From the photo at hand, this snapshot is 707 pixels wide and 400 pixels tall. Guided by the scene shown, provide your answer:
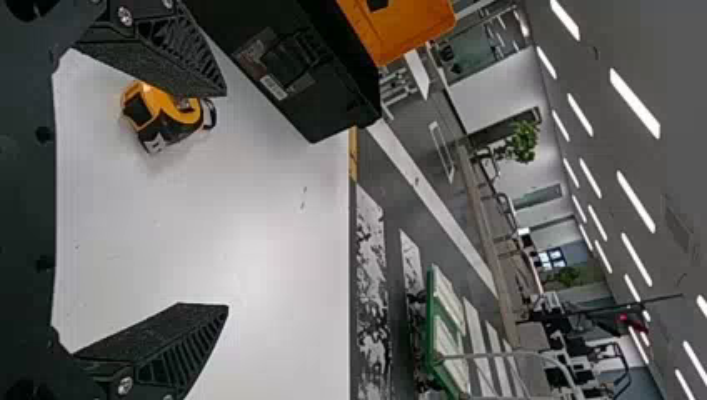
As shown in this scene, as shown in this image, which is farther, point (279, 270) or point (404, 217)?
point (404, 217)

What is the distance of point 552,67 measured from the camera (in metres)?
8.426

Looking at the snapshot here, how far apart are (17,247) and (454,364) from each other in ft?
9.739

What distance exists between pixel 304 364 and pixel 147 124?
0.337 meters

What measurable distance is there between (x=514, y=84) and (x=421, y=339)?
28.274 feet

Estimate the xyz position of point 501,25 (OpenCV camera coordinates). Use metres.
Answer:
(3.405, -4.150, 8.632)

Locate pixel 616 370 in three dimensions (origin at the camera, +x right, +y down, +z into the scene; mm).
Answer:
(7328, 4925, 10232)

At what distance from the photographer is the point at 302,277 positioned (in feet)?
1.731

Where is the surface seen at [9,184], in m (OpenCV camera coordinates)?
(-0.084, -0.003, 0.087)

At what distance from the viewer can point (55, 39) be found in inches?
3.79

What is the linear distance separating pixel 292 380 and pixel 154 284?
0.684 feet

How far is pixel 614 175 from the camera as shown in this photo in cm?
694.9

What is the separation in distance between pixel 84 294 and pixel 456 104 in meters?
10.462

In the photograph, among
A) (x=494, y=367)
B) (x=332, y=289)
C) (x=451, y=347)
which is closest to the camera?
(x=332, y=289)

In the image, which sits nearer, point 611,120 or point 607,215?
point 611,120

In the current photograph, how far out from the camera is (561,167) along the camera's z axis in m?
10.338

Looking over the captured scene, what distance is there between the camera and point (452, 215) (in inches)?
219.25

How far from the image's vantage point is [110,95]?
0.358 meters

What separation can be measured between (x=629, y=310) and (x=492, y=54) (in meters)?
6.429

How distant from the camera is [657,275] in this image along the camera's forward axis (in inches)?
258.36

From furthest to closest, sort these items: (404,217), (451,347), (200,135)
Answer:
(404,217) > (451,347) > (200,135)

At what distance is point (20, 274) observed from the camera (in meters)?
0.087

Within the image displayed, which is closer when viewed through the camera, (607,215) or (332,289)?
(332,289)
